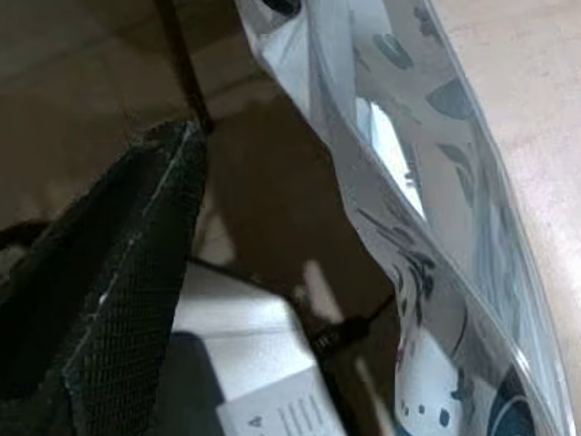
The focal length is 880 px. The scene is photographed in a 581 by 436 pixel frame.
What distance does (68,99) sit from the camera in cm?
124.6

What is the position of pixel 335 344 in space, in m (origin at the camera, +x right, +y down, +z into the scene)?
(0.050, 0.125, 0.882)

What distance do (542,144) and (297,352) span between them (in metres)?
0.537

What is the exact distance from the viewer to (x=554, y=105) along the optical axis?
1.076ft

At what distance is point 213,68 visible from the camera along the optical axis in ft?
4.051

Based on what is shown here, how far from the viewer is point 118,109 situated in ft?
4.043

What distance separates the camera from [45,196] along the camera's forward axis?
3.978 ft

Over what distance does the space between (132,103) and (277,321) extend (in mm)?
505

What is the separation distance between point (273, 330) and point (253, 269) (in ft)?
1.029

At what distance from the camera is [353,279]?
1.128 meters

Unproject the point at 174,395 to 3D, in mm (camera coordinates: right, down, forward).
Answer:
(-102, 164, 846)

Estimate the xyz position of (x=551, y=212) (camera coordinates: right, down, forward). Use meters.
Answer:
(0.099, -0.002, 0.318)

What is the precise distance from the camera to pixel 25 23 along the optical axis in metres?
1.288

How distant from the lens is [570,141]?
324mm

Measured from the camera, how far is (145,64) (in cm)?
124.6
